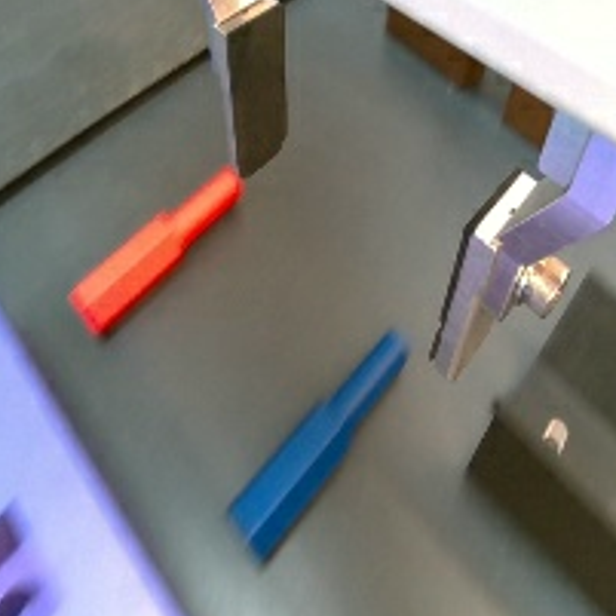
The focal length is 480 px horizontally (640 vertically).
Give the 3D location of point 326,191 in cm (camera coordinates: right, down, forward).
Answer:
(1.1, -5.3, 29.6)

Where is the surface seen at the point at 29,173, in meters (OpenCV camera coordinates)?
(-0.175, -0.063, 0.304)

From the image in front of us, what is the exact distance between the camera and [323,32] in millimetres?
371

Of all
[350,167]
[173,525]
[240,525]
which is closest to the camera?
[240,525]

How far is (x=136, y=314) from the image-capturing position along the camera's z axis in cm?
25.6

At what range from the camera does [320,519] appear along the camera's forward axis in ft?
0.68

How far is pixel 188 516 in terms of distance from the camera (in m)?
0.21

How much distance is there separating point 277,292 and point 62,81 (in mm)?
173

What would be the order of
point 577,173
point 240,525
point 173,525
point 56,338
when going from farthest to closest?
point 56,338 → point 173,525 → point 240,525 → point 577,173

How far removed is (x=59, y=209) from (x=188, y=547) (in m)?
0.18

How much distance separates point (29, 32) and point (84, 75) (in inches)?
1.29

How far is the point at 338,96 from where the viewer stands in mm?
337

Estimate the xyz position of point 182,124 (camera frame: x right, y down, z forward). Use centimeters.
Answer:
(-8.4, -9.2, 32.4)

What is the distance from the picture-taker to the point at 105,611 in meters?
0.14

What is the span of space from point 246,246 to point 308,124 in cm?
8.8

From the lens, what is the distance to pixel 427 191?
29.5cm

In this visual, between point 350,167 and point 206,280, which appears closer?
point 206,280

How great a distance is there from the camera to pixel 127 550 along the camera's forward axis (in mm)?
150

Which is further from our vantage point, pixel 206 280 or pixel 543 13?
pixel 206 280

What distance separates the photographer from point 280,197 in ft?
0.96

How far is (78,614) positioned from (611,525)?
6.86 inches

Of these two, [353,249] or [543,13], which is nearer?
[543,13]

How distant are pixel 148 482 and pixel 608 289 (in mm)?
219
